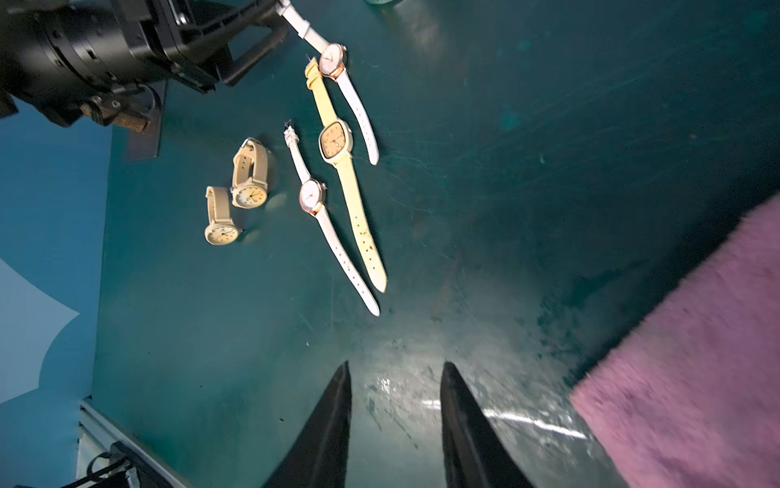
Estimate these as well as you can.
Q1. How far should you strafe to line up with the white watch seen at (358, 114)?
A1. Left 1.2 in.

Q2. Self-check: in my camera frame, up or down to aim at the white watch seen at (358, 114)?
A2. Up.

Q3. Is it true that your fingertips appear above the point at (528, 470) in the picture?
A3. Yes.

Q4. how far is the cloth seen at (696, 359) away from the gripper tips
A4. 5.0 in.

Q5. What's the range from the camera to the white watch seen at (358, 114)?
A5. 9.5 in.

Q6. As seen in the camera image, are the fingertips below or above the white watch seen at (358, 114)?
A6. Below.

